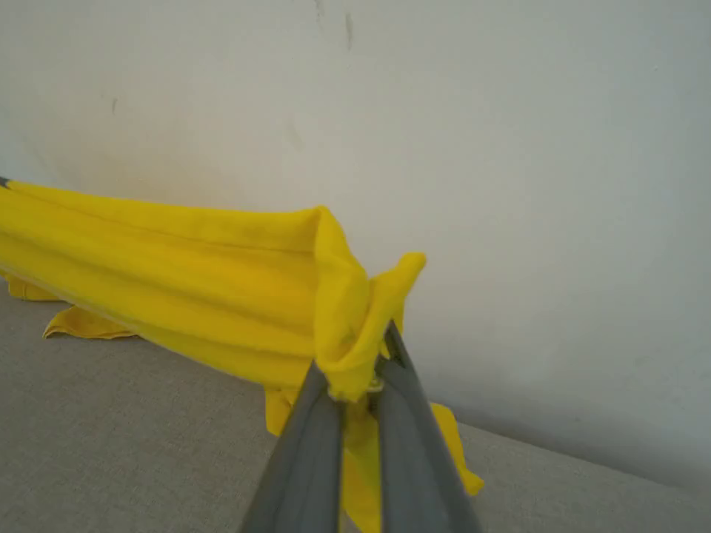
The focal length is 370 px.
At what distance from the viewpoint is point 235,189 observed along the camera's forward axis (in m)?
0.276

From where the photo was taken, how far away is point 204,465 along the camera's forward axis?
0.737 feet

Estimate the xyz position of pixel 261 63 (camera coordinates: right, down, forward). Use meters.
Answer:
(-0.053, -0.115, 0.207)

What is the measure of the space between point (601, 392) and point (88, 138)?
0.472 meters

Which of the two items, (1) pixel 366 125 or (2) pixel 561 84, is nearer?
(2) pixel 561 84

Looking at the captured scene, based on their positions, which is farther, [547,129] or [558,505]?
[558,505]

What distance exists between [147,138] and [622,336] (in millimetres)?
378

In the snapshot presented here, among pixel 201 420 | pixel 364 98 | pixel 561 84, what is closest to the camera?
pixel 561 84

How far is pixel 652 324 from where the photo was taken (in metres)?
0.248

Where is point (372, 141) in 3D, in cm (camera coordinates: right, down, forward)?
(1.1, -7.4, 21.8)

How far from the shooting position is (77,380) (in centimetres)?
25.9

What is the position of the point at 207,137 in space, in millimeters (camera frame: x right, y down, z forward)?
(-101, -88, 251)

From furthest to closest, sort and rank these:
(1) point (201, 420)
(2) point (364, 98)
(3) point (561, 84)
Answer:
(1) point (201, 420) > (2) point (364, 98) > (3) point (561, 84)

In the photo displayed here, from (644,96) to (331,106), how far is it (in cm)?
15.6

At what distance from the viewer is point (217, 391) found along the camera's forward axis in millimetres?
269

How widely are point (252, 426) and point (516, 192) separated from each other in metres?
0.228

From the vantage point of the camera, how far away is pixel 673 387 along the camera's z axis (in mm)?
280

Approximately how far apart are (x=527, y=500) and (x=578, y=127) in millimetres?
231

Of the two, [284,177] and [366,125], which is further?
[284,177]

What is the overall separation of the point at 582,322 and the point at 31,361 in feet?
1.332

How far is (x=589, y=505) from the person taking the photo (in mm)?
237

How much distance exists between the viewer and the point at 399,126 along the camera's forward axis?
0.207 metres

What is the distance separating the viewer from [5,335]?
0.925 ft
